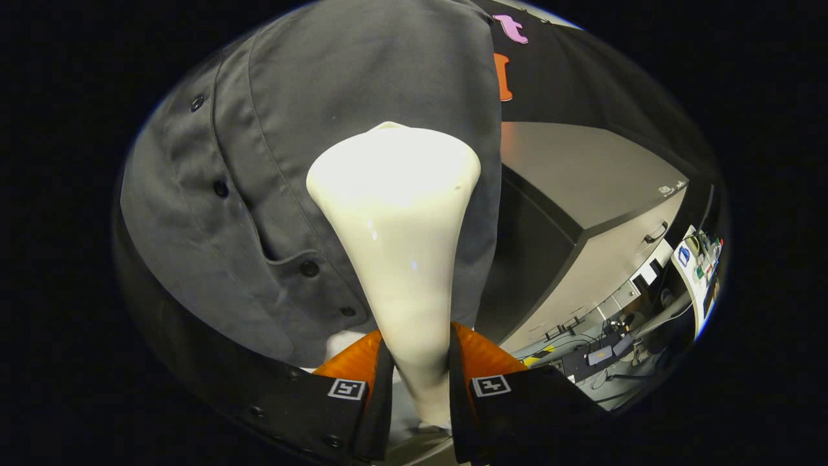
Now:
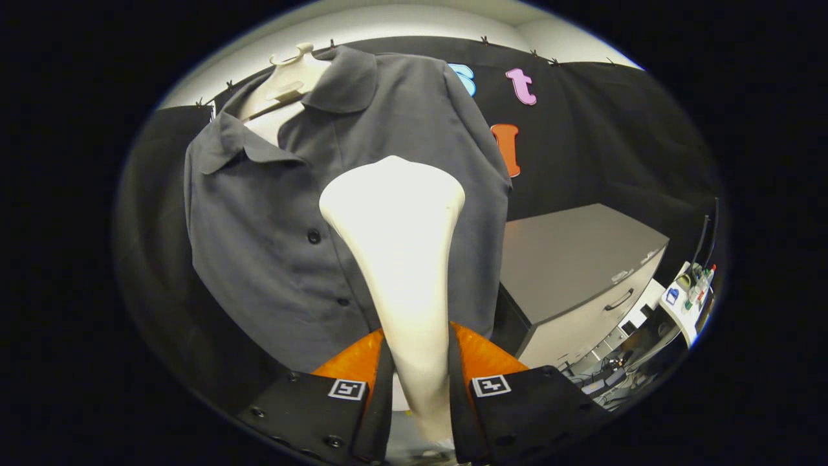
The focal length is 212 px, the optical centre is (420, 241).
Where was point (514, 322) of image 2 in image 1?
[533, 238]
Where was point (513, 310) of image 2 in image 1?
[531, 212]
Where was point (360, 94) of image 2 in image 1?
out of view
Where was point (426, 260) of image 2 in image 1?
moved
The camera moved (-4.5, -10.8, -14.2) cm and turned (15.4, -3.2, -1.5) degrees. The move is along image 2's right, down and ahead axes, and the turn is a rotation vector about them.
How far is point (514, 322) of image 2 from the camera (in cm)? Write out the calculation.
Match in image 1: (533, 238)
Lens distortion: too large to triangulate
Estimated depth ≈ 29.7 cm
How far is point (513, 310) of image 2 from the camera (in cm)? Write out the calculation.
Match in image 1: (531, 212)
Lens distortion: too large to triangulate
Estimated depth ≈ 29.9 cm
